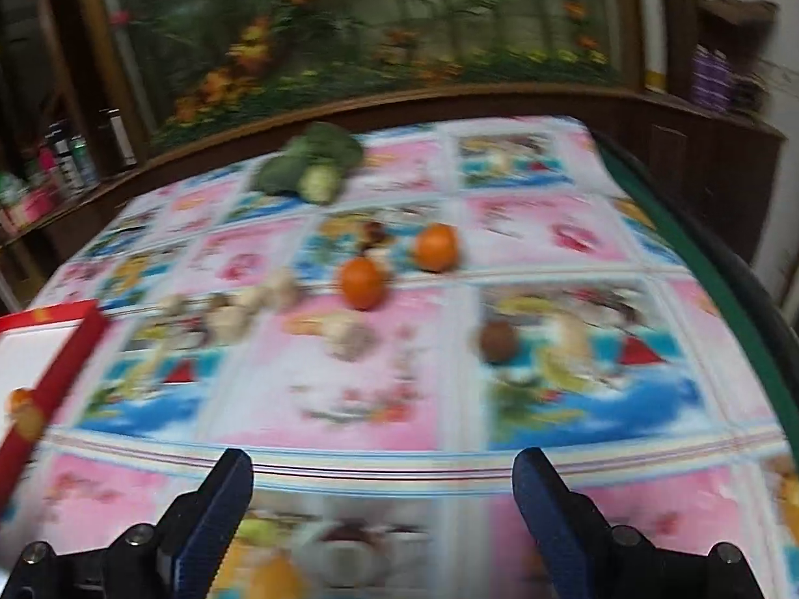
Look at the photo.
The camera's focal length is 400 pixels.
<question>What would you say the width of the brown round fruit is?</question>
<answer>2.1cm.</answer>
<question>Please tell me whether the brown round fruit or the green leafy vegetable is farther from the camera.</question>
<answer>The green leafy vegetable.</answer>
